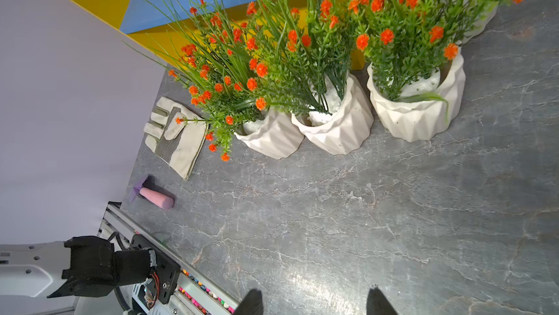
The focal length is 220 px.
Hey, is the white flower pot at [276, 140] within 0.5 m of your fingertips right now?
Yep
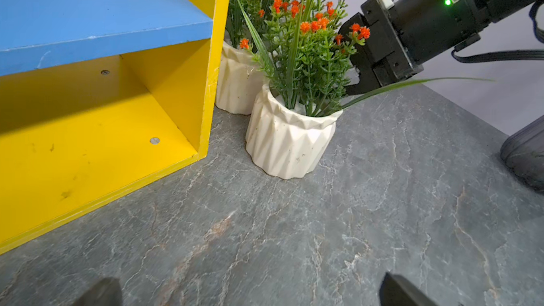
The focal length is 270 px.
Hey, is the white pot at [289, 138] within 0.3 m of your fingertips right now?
Yep
